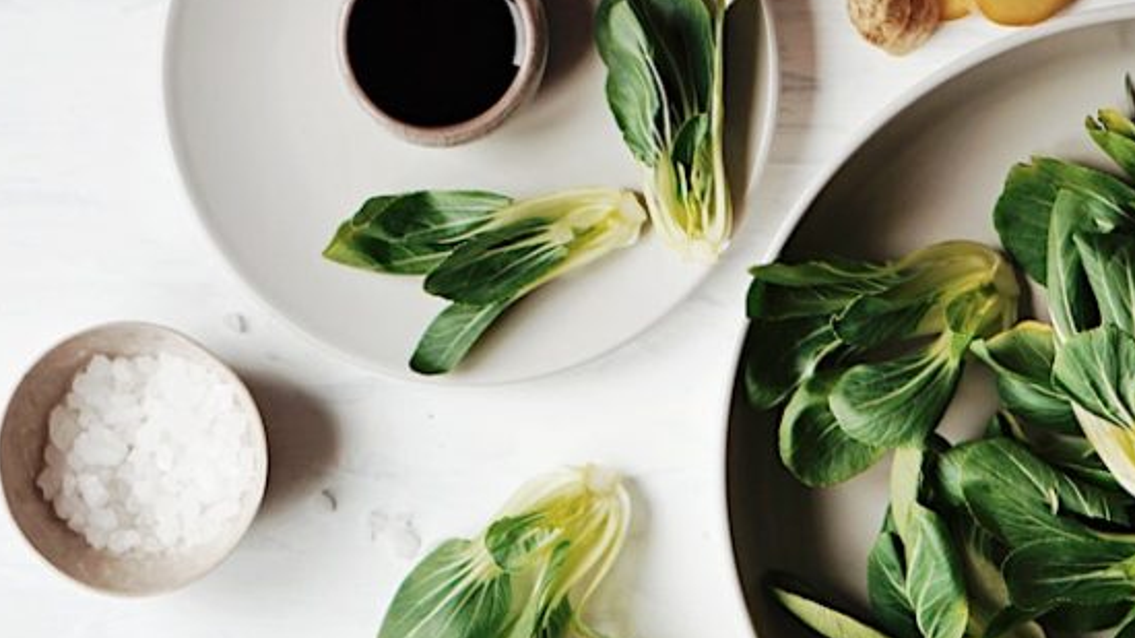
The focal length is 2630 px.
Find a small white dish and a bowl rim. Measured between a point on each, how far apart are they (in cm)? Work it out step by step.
Small white dish: at (34, 461), depth ≈ 95.0 cm
Bowl rim: at (250, 488), depth ≈ 94.2 cm
Difference in the image plane ≈ 8.1 cm
Depth difference = 95.0 − 94.2 = 0.8 cm
Straight-line distance = √(difference in the image plane² + depth difference²) = √(8.1² + 0.8²) = 8.1 cm
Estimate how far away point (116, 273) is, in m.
0.969
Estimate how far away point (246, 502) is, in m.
0.940
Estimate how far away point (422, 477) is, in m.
0.959
